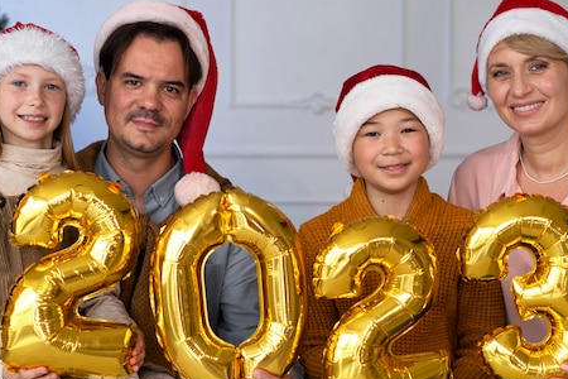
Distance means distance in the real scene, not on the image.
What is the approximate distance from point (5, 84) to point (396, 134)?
3.07 feet

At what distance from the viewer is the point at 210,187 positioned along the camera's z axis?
224 centimetres

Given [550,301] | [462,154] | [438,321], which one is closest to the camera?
[550,301]

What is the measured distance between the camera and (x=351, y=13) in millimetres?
4272

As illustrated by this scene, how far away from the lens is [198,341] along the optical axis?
6.03 ft

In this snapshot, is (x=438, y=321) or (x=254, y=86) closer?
(x=438, y=321)

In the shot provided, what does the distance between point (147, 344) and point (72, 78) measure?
68 cm

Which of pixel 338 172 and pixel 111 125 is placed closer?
pixel 111 125

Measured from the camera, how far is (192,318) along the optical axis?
6.05ft

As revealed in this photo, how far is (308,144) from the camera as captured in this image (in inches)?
170

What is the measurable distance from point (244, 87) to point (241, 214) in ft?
8.34

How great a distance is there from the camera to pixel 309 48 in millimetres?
4288

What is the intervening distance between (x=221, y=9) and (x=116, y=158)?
6.52 ft

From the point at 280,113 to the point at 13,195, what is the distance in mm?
2278

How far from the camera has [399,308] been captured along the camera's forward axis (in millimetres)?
1845

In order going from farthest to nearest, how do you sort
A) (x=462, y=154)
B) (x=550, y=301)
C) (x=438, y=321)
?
(x=462, y=154), (x=438, y=321), (x=550, y=301)

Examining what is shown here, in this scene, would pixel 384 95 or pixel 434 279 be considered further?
pixel 384 95

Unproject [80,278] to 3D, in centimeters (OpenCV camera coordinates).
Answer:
(-40, 17, 185)

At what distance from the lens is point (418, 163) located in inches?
86.7

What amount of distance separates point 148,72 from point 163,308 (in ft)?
2.49

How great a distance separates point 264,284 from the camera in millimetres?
1865

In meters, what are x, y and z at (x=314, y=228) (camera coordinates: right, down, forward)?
(0.07, 0.09, 2.26)

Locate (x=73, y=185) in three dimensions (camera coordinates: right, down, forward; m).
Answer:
(-0.41, -0.01, 1.85)
